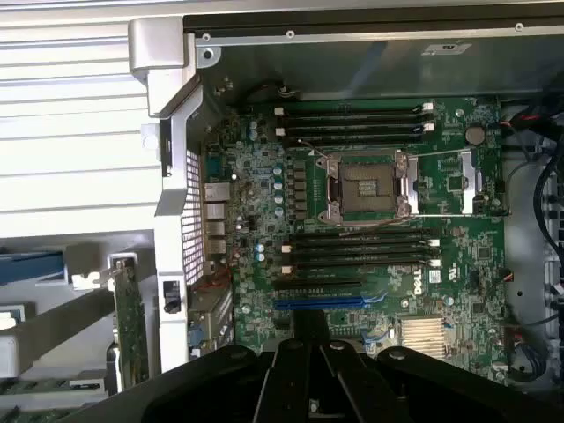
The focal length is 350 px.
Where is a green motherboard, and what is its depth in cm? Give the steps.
Location: (323, 233)
Edges: (225, 245), (503, 239)
Apparent size = √((503 - 225)² + (245 - 239)²) = 278 px
Actual size ≈ 28.7 cm
Depth = focal length · actual size / apparent size = 350 · 28.7 / 278 = 36.1 cm
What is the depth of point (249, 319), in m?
0.359
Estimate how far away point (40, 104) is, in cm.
37.9
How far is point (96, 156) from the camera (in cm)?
37.9
